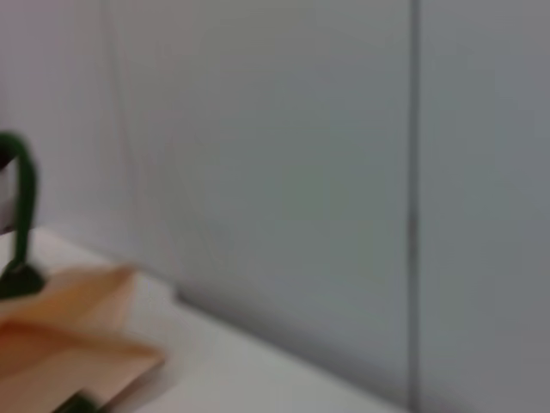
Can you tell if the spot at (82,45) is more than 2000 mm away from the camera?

No

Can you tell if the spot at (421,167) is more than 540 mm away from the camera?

No

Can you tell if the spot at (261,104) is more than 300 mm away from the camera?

Yes

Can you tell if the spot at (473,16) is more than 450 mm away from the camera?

No

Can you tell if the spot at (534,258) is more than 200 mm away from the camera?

Yes

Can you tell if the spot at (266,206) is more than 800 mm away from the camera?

No

